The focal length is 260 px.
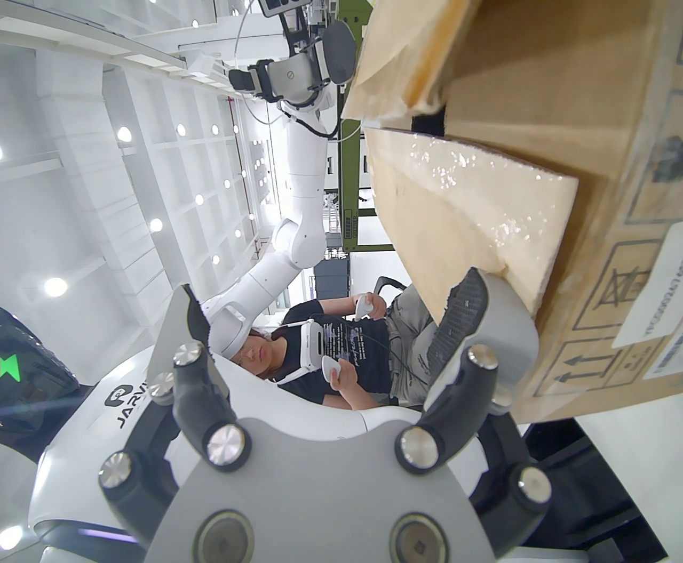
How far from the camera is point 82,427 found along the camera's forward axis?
11.01 inches

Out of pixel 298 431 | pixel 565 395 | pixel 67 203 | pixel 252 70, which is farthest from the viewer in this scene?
pixel 67 203

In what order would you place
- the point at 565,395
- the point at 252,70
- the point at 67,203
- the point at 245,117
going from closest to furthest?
the point at 565,395 < the point at 252,70 < the point at 67,203 < the point at 245,117

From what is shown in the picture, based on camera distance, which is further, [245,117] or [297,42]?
[245,117]

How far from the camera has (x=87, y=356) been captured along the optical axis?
3.759m

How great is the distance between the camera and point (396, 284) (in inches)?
43.72

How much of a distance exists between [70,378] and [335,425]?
0.444m

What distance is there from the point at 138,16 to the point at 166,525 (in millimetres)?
6634

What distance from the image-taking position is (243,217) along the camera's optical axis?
24.352 ft

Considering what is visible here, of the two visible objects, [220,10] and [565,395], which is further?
[220,10]

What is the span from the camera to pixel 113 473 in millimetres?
56

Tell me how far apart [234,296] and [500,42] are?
57.5cm

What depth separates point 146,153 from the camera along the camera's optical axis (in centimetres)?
438.9

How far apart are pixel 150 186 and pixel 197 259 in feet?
5.899

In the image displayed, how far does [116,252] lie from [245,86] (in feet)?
16.879

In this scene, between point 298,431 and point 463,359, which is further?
point 298,431

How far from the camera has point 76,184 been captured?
11.790 ft

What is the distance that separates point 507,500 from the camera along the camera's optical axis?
0.173 feet

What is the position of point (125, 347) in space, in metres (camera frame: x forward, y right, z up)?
(4.335, -3.620, -1.304)

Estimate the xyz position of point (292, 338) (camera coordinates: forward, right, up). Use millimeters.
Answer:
(862, -133, -223)

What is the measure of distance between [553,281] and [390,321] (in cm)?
86.6

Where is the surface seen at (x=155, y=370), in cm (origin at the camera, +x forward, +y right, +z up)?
(8.0, -5.7, -3.1)

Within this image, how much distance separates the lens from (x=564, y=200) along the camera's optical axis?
6.2 cm
